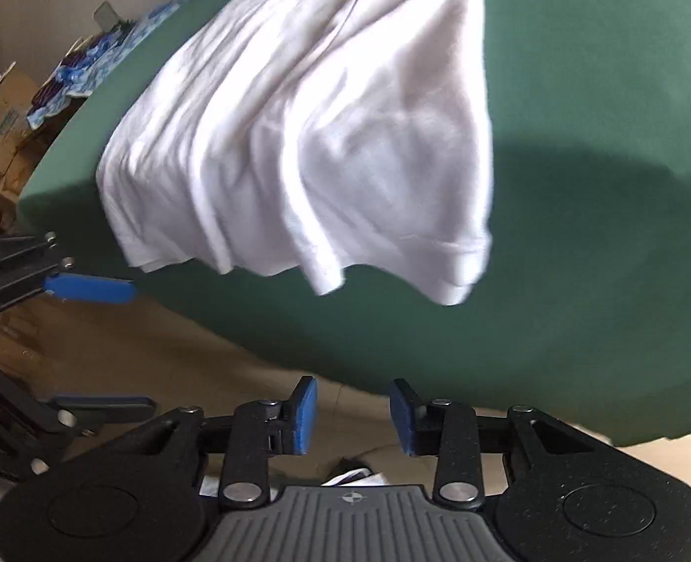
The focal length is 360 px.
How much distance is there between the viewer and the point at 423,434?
0.288 ft

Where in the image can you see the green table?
[599,220]

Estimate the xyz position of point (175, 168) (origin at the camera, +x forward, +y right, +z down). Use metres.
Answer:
(0.177, -0.090, -0.061)

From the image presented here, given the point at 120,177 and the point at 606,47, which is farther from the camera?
the point at 120,177

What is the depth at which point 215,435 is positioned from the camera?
8.1 centimetres

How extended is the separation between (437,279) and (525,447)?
0.280ft

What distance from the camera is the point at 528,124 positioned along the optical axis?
0.12 meters

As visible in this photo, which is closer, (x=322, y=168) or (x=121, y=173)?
(x=322, y=168)

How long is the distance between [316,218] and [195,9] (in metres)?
0.52

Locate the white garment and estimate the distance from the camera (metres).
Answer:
(302, 145), 0.146 metres

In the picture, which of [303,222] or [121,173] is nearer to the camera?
[303,222]

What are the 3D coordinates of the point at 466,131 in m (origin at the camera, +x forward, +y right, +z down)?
(0.122, 0.043, -0.054)

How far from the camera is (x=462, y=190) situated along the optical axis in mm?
122

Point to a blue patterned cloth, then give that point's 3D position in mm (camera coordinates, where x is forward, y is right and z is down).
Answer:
(104, 56), at (652, -597, -567)

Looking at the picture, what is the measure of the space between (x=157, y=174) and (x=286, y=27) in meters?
0.15

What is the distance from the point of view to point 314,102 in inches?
6.04

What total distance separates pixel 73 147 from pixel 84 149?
0.06 meters

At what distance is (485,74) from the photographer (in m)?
0.14

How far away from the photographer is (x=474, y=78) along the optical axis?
0.13 meters

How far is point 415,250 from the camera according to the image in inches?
5.57
